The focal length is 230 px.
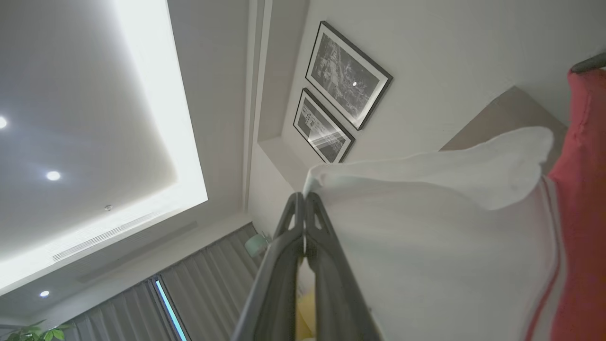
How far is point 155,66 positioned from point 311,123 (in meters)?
1.187

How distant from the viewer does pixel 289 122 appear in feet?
7.359

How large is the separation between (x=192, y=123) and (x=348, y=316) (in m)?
2.213

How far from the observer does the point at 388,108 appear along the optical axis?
135.5cm

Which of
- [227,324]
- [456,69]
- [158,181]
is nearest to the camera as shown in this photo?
[456,69]

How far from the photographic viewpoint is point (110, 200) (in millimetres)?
2234

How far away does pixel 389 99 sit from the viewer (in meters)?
1.326

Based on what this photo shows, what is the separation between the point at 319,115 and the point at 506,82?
1.159 m

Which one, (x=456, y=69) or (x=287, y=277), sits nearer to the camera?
(x=287, y=277)

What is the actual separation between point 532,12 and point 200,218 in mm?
3586

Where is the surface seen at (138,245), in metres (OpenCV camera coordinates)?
(-2.086, 0.824, 2.875)

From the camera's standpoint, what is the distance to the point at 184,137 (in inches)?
85.46

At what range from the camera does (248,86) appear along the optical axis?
6.408 feet

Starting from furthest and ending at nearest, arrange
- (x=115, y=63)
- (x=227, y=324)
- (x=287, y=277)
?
(x=227, y=324)
(x=115, y=63)
(x=287, y=277)

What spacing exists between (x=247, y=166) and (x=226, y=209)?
1085 millimetres

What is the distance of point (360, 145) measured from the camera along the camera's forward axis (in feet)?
5.404

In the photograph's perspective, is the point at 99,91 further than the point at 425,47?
Yes

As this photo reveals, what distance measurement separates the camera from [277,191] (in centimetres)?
242.5

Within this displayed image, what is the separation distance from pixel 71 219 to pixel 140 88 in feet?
5.175

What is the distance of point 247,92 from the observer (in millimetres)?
2019

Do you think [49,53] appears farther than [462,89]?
Yes

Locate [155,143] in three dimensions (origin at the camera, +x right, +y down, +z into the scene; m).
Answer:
(-1.313, -0.334, 2.034)

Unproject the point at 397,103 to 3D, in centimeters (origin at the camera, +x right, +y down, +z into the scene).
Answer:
(53.5, -43.9, 129.7)
